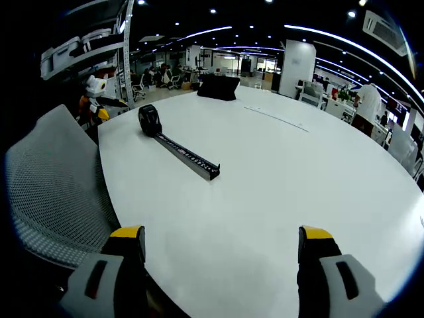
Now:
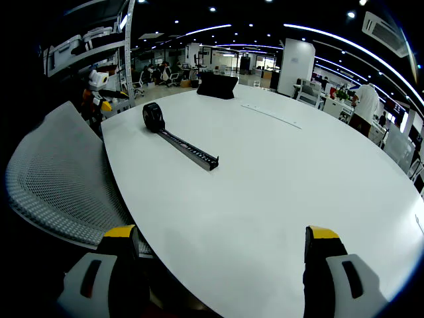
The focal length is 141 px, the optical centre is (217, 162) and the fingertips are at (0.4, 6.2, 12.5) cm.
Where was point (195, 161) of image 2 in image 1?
[193, 169]
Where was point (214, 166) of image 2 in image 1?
[214, 175]
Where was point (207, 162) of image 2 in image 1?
[207, 171]
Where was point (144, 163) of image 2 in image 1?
[137, 171]
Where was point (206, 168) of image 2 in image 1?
[206, 178]
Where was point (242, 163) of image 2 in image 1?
[245, 170]
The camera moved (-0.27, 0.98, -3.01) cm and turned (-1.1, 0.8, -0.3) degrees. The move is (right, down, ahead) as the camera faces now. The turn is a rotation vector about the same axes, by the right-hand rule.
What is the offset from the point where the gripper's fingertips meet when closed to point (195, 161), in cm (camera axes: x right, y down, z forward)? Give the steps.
Match in image 1: (193, 169)
Lens distortion: small
Corrected for the turn = (193, 169) rotated by (1.1, -0.8, 0.3) degrees = (191, 166)
Shift in y = 166 − 161 = 5 px, too small to triangulate
Depth ≈ 30.1 cm
Right of the camera = (x − centre x) × depth ÷ focal length = (195 − 217) × 30.1 ÷ 141 = -4.7 cm
Down from the camera = (y − centre y) × depth ÷ focal length = (161 − 162) × 30.1 ÷ 141 = -0.2 cm
From the fingertips = (right, down, depth) − fingertips = (-4.7, -0.2, 30.1) − (0.4, 6.2, 12.5) = (-5.1, -6.4, 17.6) cm
Between the fingers? no
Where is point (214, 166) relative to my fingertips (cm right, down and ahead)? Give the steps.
Match in image 1: (214, 175)
Lens distortion: small
Corrected for the turn = (214, 175) rotated by (1.1, -0.8, 0.3) degrees = (212, 172)
Shift in y = 172 − 166 = 6 px, too small to triangulate
Depth ≈ 28.6 cm
Right of the camera = (x − centre x) × depth ÷ focal length = (214 − 217) × 28.6 ÷ 141 = -0.6 cm
Down from the camera = (y − centre y) × depth ÷ focal length = (166 − 162) × 28.6 ÷ 141 = 0.8 cm
From the fingertips = (right, down, depth) − fingertips = (-0.6, 0.8, 28.6) − (0.4, 6.2, 12.5) = (-1.0, -5.4, 16.1) cm
Between the fingers? no
